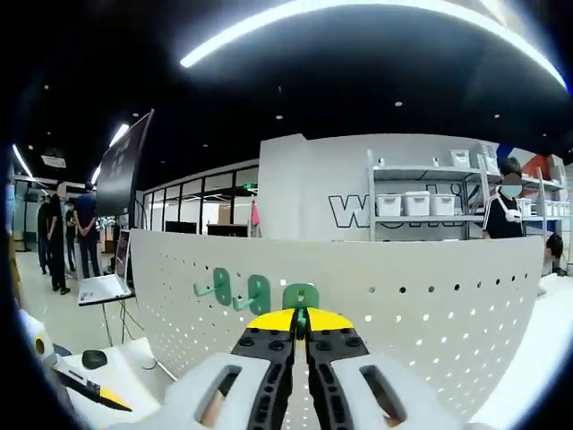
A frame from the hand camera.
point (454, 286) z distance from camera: 0.11 m
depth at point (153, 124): 2.15 m
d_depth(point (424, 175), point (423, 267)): 1.78 m
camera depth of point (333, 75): 1.64 m
